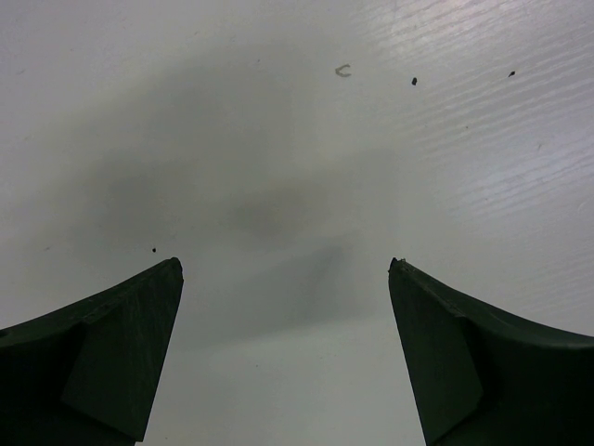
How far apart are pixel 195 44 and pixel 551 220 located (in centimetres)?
18.9

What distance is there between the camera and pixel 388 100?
0.535 ft

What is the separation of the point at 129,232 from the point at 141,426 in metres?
0.114

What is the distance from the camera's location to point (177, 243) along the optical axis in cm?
20.0

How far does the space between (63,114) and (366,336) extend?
200mm

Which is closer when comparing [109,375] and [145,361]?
[109,375]

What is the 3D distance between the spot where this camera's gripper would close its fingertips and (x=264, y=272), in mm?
57

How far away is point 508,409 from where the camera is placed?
0.067 m

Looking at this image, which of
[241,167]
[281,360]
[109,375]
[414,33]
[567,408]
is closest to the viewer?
[567,408]

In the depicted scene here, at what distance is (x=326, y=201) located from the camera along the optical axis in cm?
18.4

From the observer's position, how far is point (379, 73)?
15.9cm

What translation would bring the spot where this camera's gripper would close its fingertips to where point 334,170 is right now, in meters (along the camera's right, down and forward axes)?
(0.023, -0.044, 0.028)

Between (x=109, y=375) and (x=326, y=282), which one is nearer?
(x=109, y=375)

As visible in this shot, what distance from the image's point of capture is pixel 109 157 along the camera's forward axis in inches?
7.22

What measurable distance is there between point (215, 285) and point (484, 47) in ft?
0.581

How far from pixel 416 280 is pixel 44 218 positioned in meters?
0.199

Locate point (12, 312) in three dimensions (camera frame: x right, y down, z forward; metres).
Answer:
(-0.183, 0.057, 0.229)

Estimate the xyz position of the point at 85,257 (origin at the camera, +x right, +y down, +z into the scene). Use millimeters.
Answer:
(-124, 20, 208)

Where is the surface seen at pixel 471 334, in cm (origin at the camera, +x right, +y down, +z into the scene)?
(3.7, 2.4, 7.9)

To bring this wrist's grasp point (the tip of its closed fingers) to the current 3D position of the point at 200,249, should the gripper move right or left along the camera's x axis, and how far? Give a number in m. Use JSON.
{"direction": "left", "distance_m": 0.049}

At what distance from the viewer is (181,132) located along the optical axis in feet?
0.576

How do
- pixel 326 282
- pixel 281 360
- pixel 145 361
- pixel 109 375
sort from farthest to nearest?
pixel 281 360 > pixel 326 282 > pixel 145 361 > pixel 109 375

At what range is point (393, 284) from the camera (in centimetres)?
14.4

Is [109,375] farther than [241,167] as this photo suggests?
No

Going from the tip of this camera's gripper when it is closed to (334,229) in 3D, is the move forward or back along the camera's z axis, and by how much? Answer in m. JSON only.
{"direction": "forward", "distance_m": 0.041}

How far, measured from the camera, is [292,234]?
193 mm

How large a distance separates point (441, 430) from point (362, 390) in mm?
148
